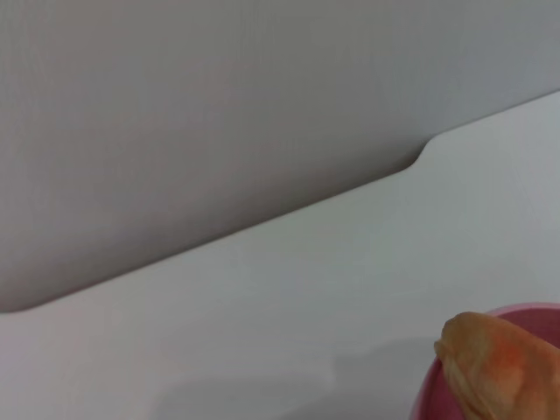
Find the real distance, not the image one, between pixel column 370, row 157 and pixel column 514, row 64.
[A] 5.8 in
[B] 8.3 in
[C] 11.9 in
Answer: [A]
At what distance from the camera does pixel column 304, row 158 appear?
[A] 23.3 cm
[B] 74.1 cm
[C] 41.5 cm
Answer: [C]
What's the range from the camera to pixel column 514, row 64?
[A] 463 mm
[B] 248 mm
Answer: [A]
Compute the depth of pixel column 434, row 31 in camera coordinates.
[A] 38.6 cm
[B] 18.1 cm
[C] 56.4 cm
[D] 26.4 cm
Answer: [A]
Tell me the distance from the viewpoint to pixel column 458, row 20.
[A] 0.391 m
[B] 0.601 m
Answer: [A]
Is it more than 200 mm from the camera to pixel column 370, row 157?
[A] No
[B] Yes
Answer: [B]
